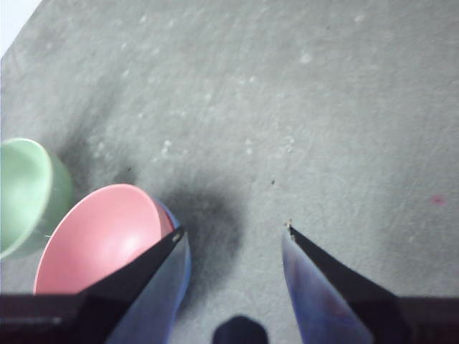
Along the camera's viewing axis, the green bowl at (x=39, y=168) is 44.8 cm out.
Taken left-right from the claw, the green bowl is located 26.9 cm to the left.
